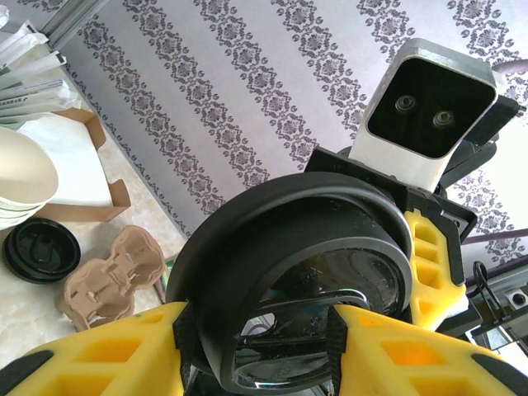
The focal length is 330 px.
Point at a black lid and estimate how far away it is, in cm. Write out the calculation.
Pixel: (41, 251)
Edge pixels: (17, 275), (65, 228)
Apparent span = √((65 − 17)² + (275 − 228)²) = 67 px
Actual span ≈ 8.7 cm
Distance from the camera = focal length × actual span / apparent span = 330 × 8.7 / 67 = 42.9 cm
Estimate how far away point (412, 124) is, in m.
0.152
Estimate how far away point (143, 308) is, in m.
0.558
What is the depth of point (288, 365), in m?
0.111
